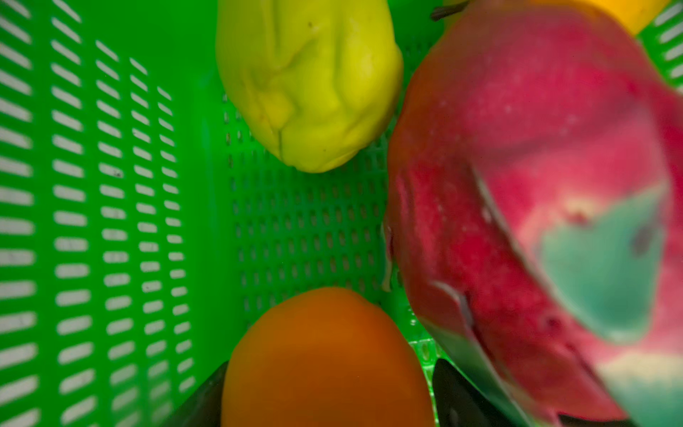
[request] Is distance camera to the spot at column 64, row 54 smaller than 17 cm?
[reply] yes
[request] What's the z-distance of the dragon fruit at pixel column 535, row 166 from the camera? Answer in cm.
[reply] 4.6 cm
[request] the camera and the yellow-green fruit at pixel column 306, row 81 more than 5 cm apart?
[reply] yes
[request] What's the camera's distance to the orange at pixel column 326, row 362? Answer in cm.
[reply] 7.0 cm
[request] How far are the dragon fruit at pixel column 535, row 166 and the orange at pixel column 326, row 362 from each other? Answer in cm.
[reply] 6.7 cm
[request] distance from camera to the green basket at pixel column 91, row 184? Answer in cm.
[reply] 8.5 cm
